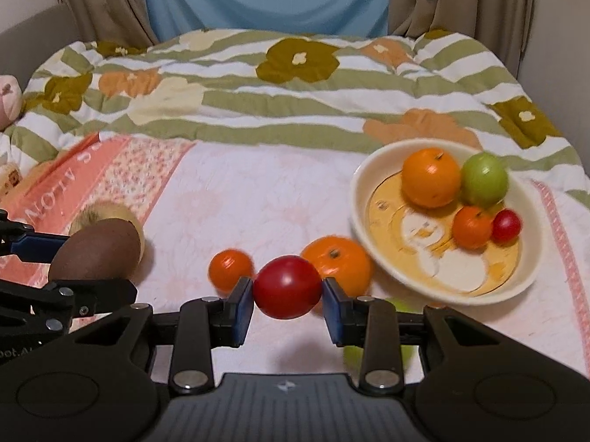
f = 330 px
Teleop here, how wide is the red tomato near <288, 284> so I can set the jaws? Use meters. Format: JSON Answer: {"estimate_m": 0.030}
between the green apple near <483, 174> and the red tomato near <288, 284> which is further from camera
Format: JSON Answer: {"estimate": "green apple"}
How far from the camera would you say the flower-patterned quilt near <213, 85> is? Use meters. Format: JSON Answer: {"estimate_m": 0.899}
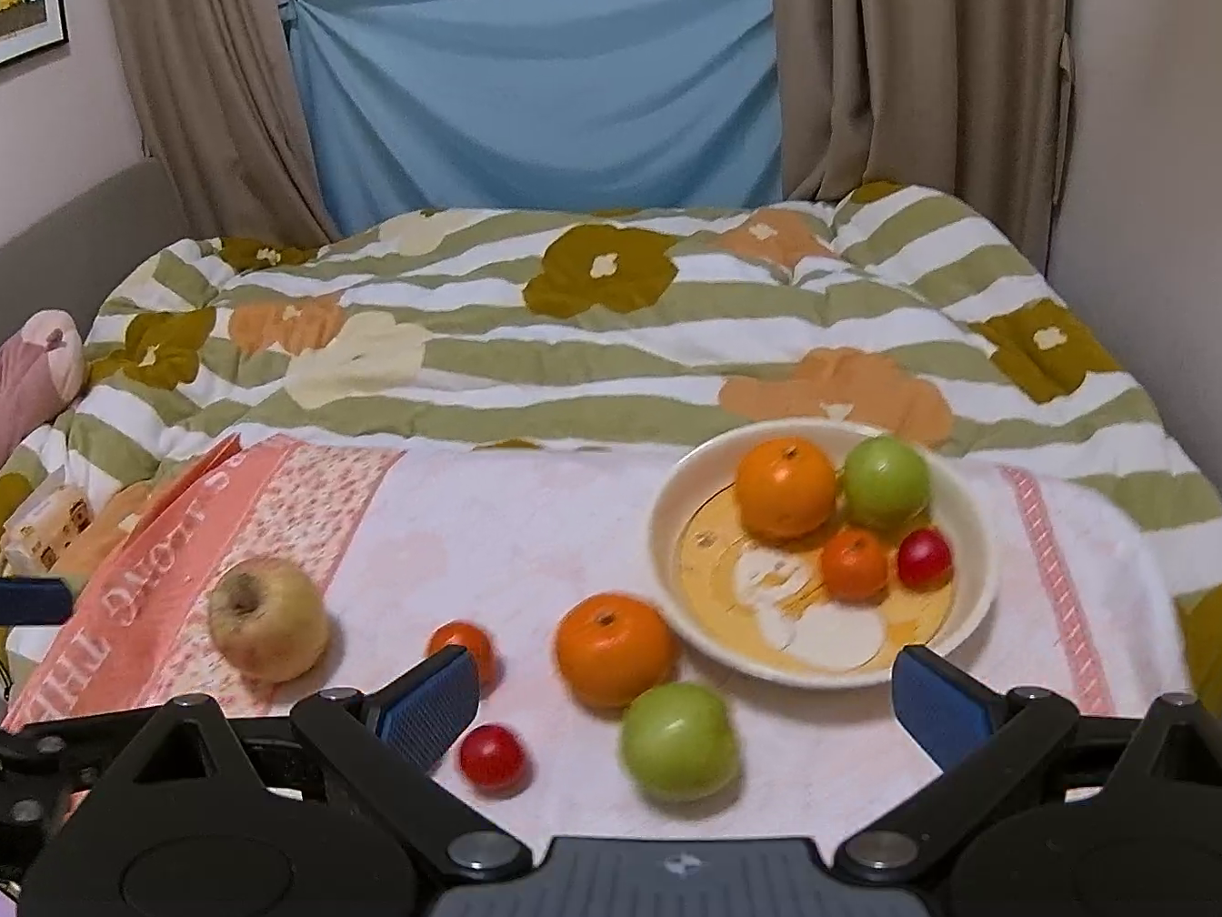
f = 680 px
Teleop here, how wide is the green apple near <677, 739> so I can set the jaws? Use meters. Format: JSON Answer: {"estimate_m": 0.049}
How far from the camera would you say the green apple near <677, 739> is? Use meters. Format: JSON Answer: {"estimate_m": 0.267}
